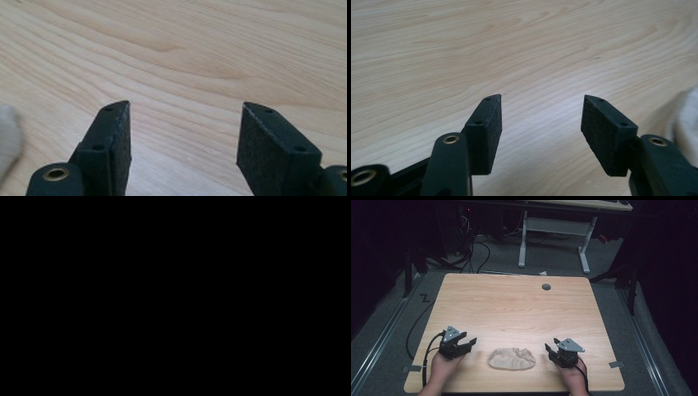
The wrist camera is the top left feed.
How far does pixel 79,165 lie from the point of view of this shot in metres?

0.07 m

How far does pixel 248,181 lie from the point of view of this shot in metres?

0.10 m

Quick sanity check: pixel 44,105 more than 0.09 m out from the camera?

yes

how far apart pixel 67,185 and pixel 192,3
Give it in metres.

0.22 m

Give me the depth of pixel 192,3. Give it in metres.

0.26 m

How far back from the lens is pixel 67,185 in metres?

0.06 m

